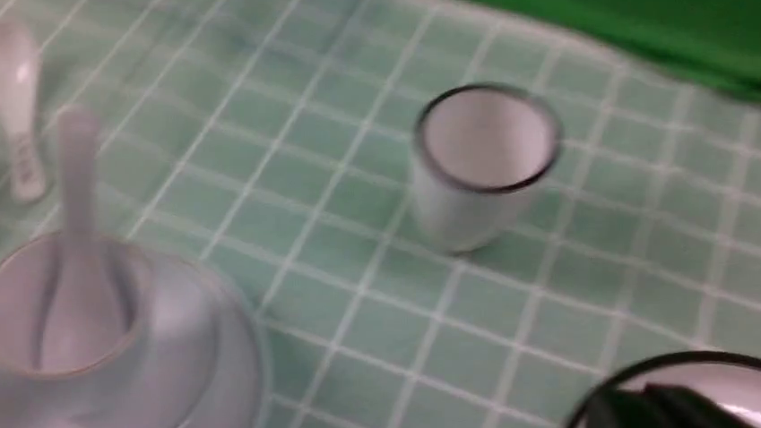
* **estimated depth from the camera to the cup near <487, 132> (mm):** 451
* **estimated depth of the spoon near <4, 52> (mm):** 545
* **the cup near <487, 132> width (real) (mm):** 72
